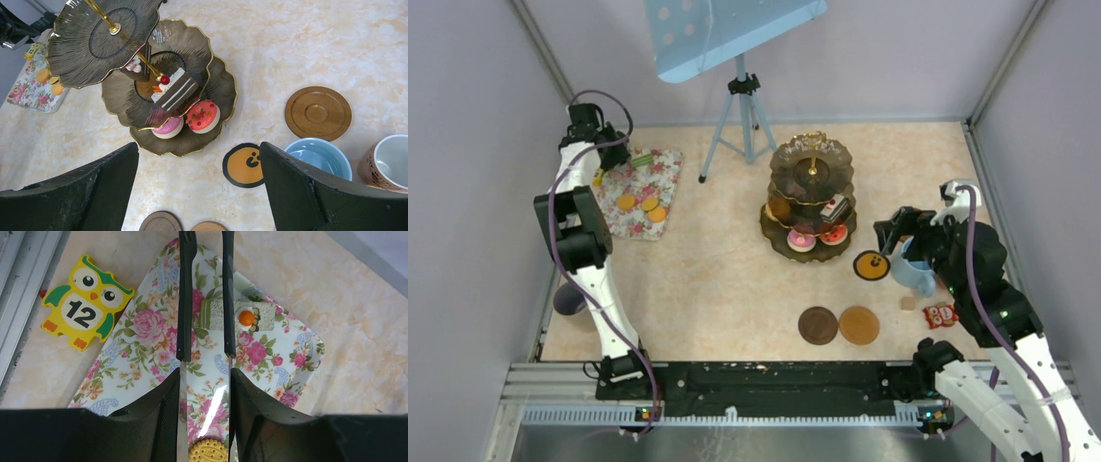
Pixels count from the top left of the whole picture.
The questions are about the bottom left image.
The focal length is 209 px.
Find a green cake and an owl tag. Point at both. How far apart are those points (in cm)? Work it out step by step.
Green cake: at (240, 318), depth: about 17.7 cm
Owl tag: at (84, 301), depth: about 16.8 cm
Difference across the image: about 12.9 cm
Depth difference = 17.7 - 16.8 = 0.9 cm
Total distance = sqrt(difference across the image^2 + depth difference^2) = sqrt(12.9^2 + 0.9^2) = 12.9 cm
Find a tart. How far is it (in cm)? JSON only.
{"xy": [207, 451], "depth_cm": 22.8}
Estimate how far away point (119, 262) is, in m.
0.180
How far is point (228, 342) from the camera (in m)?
0.126
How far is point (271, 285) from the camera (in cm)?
22.9
